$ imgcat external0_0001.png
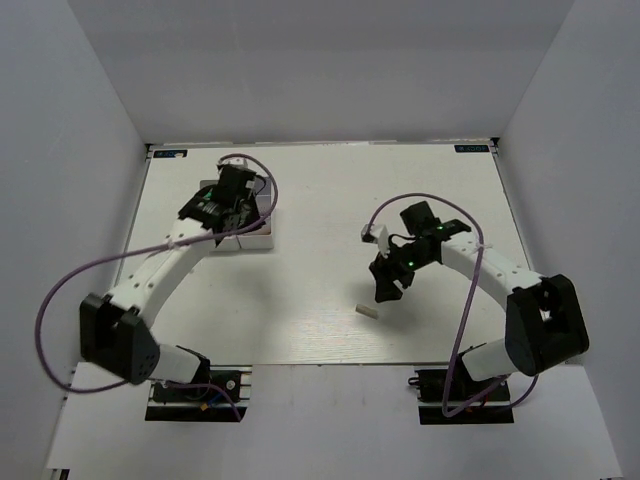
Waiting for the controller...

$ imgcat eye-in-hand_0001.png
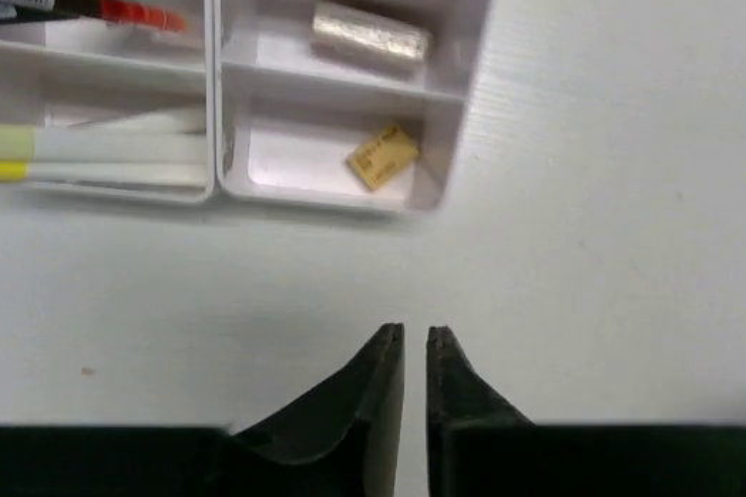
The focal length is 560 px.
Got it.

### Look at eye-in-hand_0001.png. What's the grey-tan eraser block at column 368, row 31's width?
About 1.9 cm.

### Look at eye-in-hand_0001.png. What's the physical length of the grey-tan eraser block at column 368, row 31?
around 5.5 cm

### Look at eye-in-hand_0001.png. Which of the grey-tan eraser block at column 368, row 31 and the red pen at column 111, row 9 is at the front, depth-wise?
Should be the red pen.

